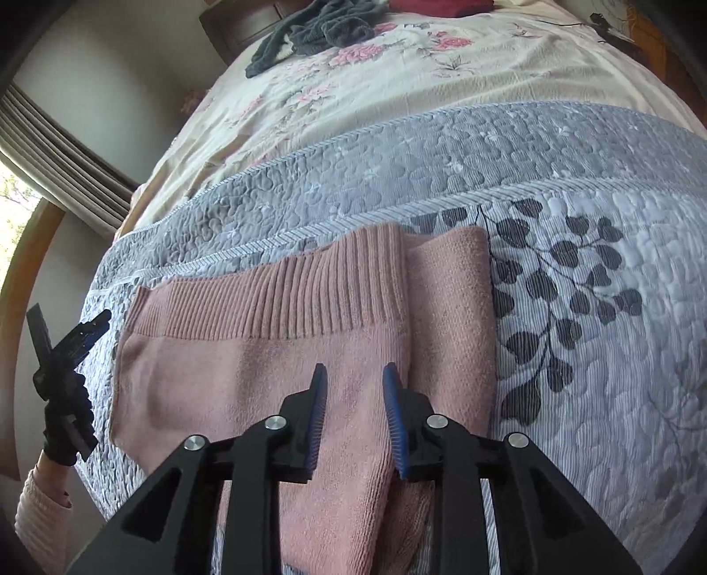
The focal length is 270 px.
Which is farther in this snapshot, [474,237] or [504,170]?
[504,170]

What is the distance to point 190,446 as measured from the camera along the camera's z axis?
63mm

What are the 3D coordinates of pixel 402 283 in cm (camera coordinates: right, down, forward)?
(3.3, -1.2, 18.1)

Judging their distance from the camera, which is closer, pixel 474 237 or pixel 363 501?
pixel 363 501

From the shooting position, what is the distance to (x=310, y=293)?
0.219 metres

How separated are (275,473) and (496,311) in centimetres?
15.7

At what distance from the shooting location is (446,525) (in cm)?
4.1

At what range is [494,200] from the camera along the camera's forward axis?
0.193 metres

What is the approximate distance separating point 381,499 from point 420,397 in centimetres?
8.0

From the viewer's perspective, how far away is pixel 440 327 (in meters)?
0.158

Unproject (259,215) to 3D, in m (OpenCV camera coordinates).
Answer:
(-0.133, -0.120, 0.352)

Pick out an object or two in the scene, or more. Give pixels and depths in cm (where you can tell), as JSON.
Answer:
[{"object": "grey quilt", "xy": [597, 310]}, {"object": "pink knitted garment", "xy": [274, 354], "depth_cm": 21.0}]

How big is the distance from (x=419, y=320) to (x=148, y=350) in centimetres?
35.4

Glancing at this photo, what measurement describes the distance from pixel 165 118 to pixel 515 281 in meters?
2.028

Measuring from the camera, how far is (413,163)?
0.250 meters

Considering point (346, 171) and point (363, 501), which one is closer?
point (363, 501)

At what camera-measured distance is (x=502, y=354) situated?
5.83 inches

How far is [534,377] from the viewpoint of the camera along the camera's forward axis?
0.131 meters
